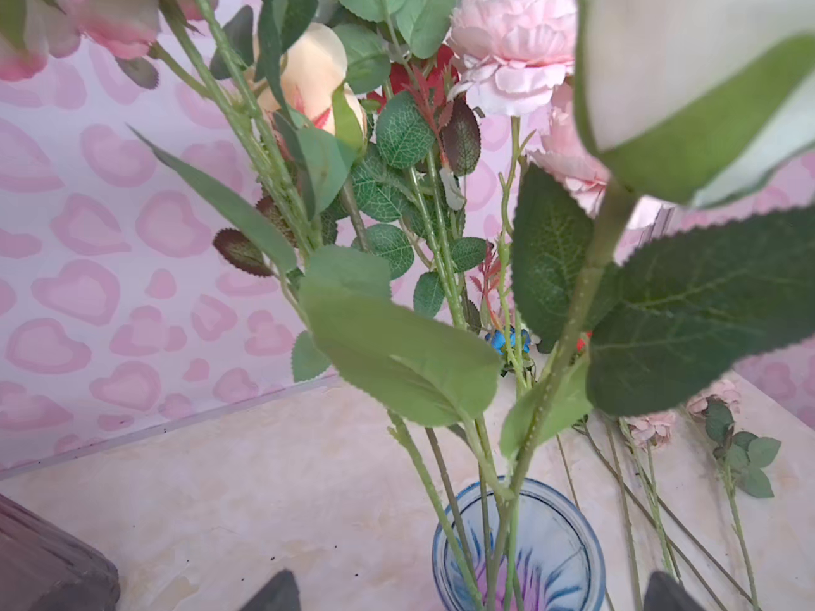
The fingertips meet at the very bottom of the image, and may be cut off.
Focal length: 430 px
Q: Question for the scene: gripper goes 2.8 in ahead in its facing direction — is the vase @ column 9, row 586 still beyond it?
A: yes
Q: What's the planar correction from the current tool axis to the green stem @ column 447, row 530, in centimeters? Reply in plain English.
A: Aligning the claw with the green stem @ column 447, row 530 in the gripper's own frame takes 0.9 cm left and 10.4 cm down.
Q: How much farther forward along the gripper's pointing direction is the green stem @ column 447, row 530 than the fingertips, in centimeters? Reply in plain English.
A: The axial distance from the jaws to the green stem @ column 447, row 530 is 11.1 cm.
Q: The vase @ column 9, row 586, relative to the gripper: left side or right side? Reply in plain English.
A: To bring the tool in line with the vase @ column 9, row 586, nudge it left.
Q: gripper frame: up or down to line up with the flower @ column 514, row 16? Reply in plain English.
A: In the end effector's frame, the vertical direction toward the flower @ column 514, row 16 is up.
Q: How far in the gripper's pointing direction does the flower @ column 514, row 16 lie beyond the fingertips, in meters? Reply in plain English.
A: The gripper's remaining advance to be level with the flower @ column 514, row 16 is 0.151 m.
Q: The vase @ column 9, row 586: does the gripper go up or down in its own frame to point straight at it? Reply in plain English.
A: In gripper coordinates, the vertical direction toward the vase @ column 9, row 586 is down.
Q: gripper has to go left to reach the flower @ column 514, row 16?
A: no
